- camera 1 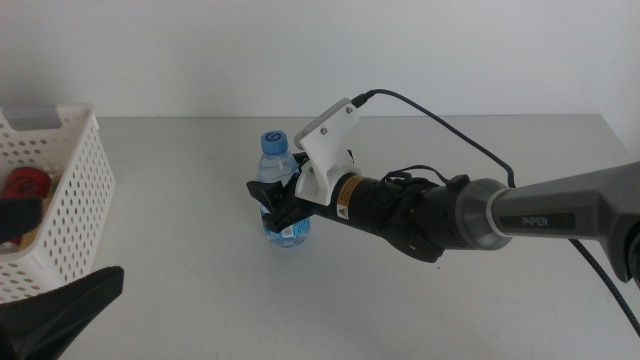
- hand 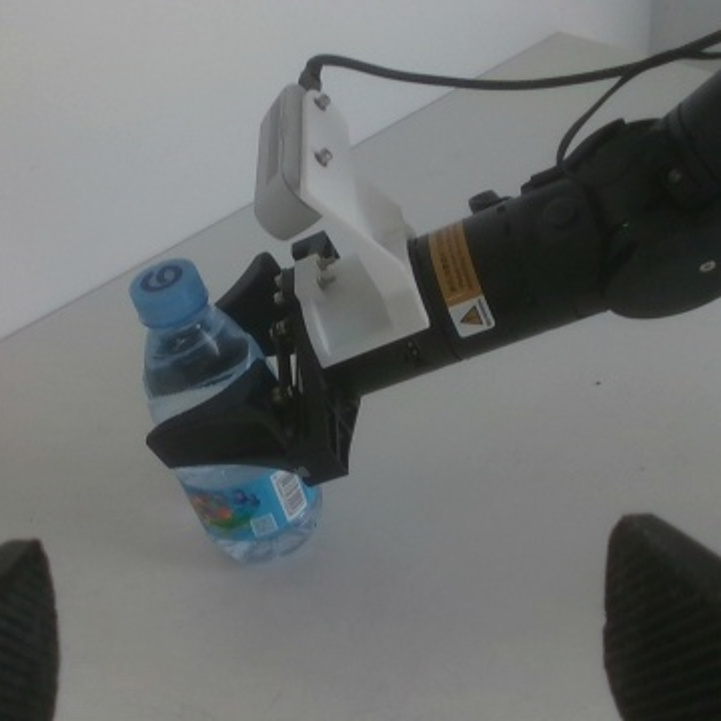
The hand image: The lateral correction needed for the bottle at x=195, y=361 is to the left.
